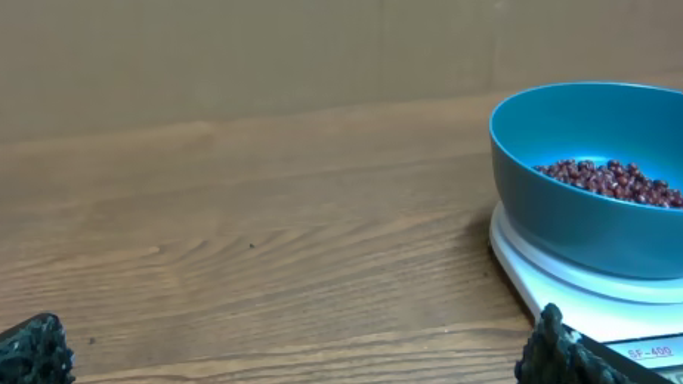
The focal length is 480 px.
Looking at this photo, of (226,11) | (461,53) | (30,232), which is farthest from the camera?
(461,53)

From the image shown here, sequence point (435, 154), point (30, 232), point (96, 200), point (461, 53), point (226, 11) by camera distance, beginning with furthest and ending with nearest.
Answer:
point (461, 53) > point (226, 11) > point (435, 154) > point (96, 200) > point (30, 232)

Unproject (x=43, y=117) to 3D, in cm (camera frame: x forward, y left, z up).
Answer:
(56.0, 36.8, 9.2)

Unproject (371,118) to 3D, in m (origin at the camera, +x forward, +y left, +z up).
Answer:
(0.582, -0.036, 0.089)

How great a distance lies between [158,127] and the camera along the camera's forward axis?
581mm

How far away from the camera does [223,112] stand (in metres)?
0.60

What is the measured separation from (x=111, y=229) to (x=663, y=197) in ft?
1.39

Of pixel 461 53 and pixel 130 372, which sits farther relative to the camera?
pixel 461 53

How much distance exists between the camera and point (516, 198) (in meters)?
0.30

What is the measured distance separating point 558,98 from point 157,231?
34.0 cm

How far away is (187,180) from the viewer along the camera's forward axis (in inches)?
18.59

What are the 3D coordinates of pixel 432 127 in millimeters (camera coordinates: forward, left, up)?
(557, -103, 74)

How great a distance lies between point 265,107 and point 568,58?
1.317ft

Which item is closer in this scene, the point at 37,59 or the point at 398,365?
the point at 398,365

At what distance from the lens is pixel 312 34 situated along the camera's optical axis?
56.9 centimetres

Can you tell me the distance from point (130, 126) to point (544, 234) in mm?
495

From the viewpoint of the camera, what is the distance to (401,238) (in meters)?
0.39

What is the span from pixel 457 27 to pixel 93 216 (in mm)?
466

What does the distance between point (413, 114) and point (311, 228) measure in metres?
0.25

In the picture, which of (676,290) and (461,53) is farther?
(461,53)

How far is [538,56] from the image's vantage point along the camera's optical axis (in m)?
0.63

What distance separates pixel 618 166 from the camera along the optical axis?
358 millimetres

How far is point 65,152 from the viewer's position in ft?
1.74
